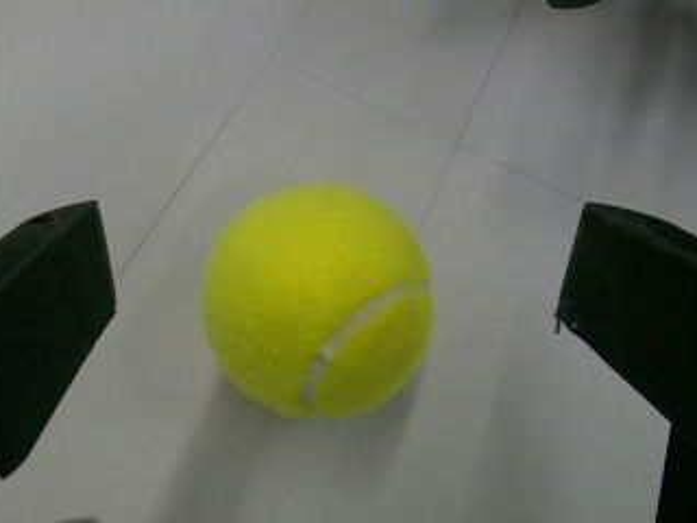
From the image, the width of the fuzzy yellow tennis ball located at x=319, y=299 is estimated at 5.9 cm.
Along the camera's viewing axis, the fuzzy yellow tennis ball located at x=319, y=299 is 10.9 cm out.
